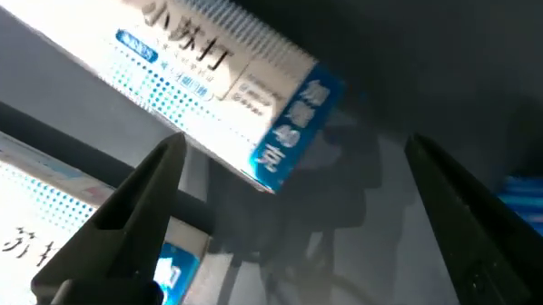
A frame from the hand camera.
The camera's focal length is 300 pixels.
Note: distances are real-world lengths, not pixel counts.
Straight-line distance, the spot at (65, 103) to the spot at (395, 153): 19.0 cm.
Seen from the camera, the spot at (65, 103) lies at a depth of 16.0 cm.
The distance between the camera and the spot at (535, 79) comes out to 20.5 cm.
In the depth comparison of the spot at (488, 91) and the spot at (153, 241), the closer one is the spot at (153, 241).
